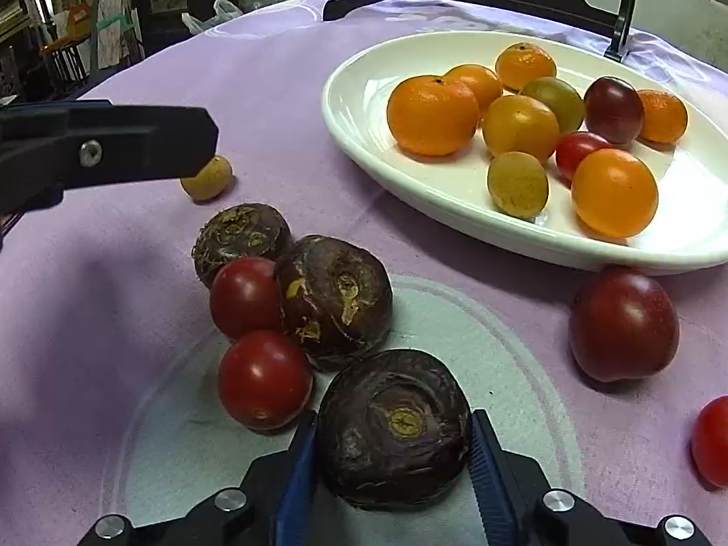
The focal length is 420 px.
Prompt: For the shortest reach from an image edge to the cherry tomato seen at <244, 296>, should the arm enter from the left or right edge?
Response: left

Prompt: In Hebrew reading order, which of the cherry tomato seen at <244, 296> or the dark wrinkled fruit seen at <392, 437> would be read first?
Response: the dark wrinkled fruit

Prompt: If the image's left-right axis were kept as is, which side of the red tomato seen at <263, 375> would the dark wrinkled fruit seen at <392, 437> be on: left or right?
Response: right

